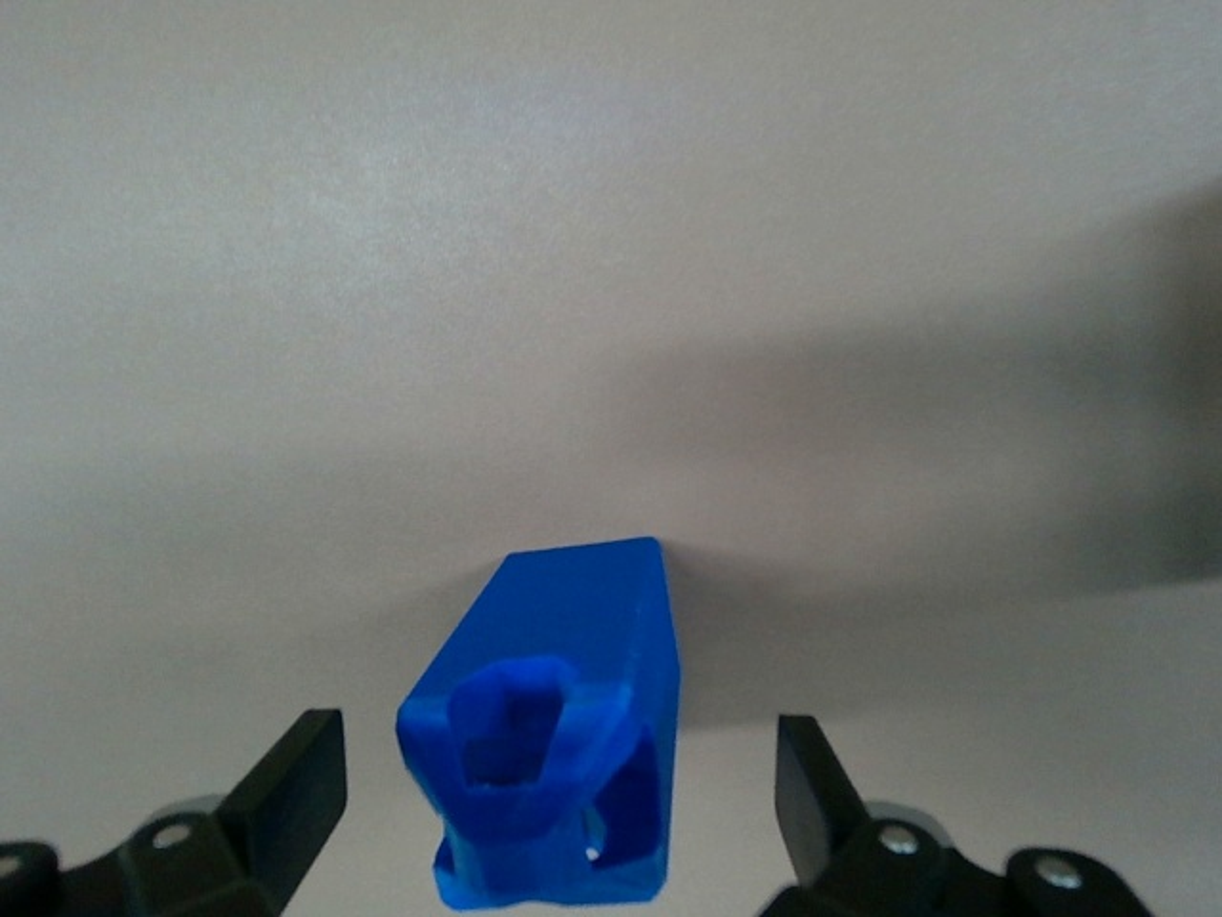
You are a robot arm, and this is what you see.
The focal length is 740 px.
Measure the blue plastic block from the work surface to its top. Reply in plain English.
It's 9.3 cm tall.
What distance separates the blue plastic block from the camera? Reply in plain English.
Approximately 13.4 cm.
